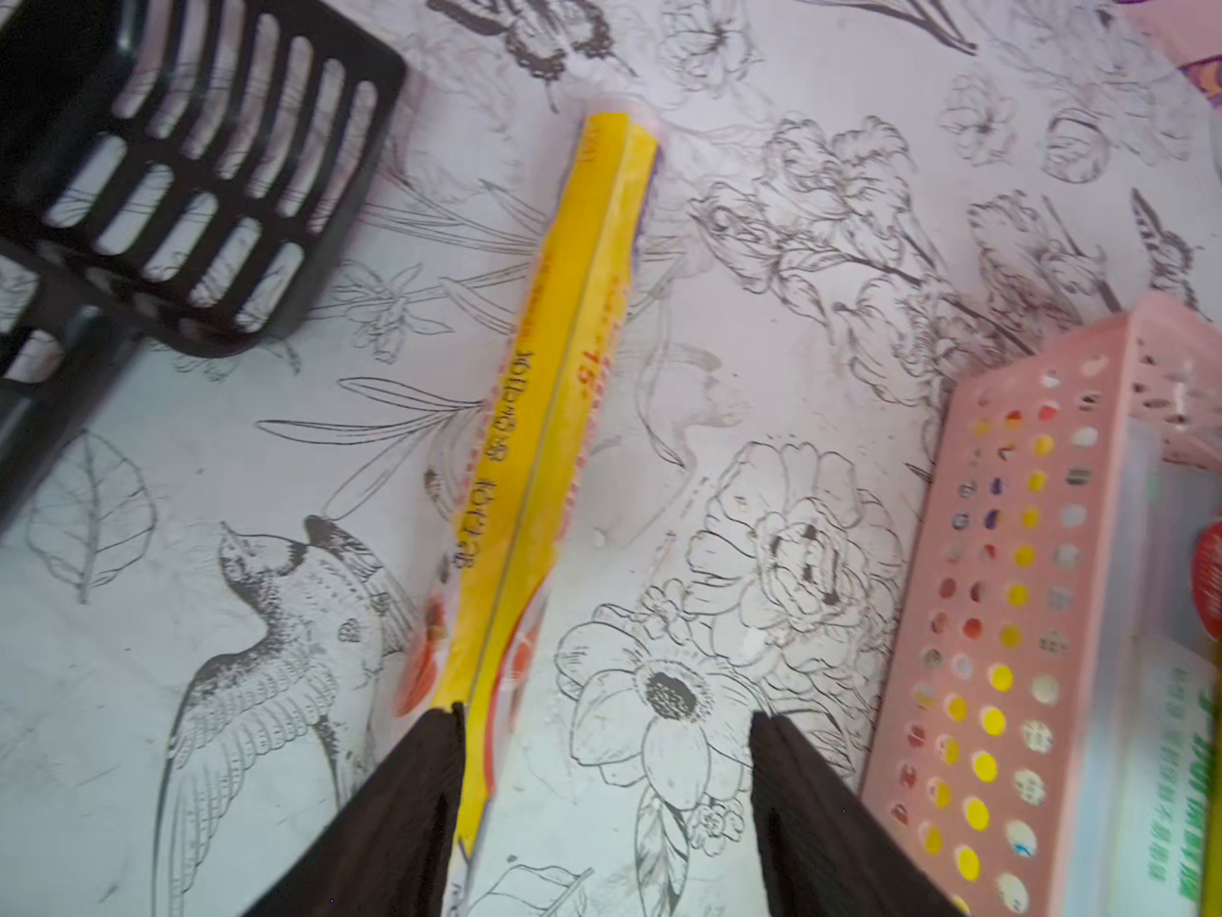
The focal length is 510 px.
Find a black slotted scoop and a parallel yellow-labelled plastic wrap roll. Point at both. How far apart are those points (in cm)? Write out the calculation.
Black slotted scoop: at (153, 144), depth ≈ 18.2 cm
Parallel yellow-labelled plastic wrap roll: at (483, 609), depth ≈ 15.4 cm
Difference across the image ≈ 19.2 cm
Depth difference = 18.2 - 15.4 = 2.8 cm
Distance = √(difference across the image² + depth difference²) = √(19.2² + 2.8²) = 19.4 cm
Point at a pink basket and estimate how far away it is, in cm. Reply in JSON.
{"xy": [1008, 575], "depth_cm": 19.8}
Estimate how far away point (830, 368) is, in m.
0.249
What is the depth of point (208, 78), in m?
0.187
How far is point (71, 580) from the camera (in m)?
0.159
